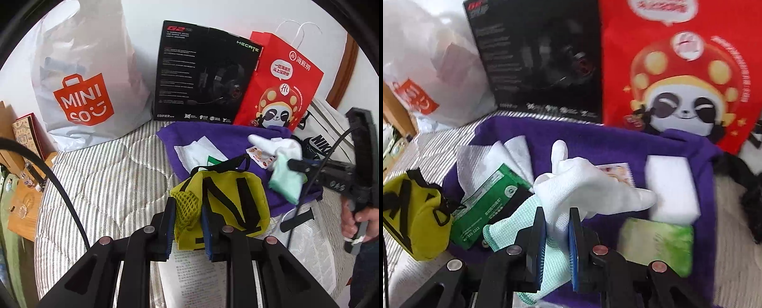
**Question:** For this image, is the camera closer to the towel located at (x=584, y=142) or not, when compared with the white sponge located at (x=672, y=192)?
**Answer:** nope

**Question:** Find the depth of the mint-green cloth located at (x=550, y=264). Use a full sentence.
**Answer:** The mint-green cloth located at (x=550, y=264) appears at a camera distance of 11.2 cm.

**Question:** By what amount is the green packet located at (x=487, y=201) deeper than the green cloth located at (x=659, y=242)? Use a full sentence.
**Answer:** The distance from the camera to the green packet located at (x=487, y=201) minus the distance to the green cloth located at (x=659, y=242) comes out to 6.6 cm.

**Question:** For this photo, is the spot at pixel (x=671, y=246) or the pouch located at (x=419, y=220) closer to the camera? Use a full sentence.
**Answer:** Between the spot at pixel (x=671, y=246) and the pouch located at (x=419, y=220), the one closer to the camera is the pouch located at (x=419, y=220).

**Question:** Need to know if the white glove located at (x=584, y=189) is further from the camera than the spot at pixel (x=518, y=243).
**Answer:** yep

